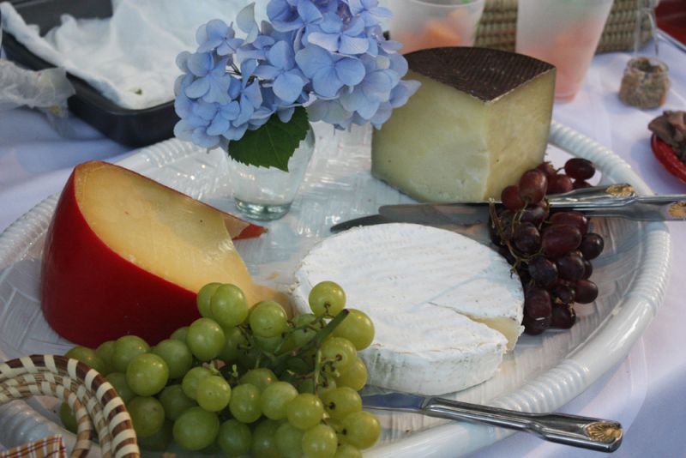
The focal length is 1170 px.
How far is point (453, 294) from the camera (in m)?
0.654
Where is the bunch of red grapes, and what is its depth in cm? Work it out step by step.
Location: (548, 244)
Edges: (541, 165), (555, 328)
Span in the image = sqrt((555 - 541)**2 + (328 - 165)**2) = 164 px
True span ~ 9.6 cm
Depth = focal length * true span / span in the image = 1170 * 9.6 / 164 = 68.5 cm
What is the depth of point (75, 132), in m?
0.836
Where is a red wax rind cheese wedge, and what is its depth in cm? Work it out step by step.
Location: (135, 257)
Edges: (43, 261), (264, 230)
Span in the image = sqrt((264 - 43)**2 + (261 - 230)**2) = 223 px
True span ~ 12.1 cm
Depth = focal length * true span / span in the image = 1170 * 12.1 / 223 = 63.5 cm
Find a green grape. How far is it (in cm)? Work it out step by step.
Location: (229, 305)
Edges: (225, 285), (231, 326)
Span in the image = sqrt((231 - 225)**2 + (326 - 285)**2) = 41 px
True span ~ 2.0 cm
Depth = focal length * true span / span in the image = 1170 * 2.0 / 41 = 57.1 cm
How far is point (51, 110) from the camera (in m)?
0.827
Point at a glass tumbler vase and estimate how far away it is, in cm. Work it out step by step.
Location: (269, 183)
Edges: (236, 206), (314, 150)
Span in the image = sqrt((314 - 236)**2 + (206 - 150)**2) = 96 px
True span ~ 6.2 cm
Depth = focal length * true span / span in the image = 1170 * 6.2 / 96 = 75.6 cm
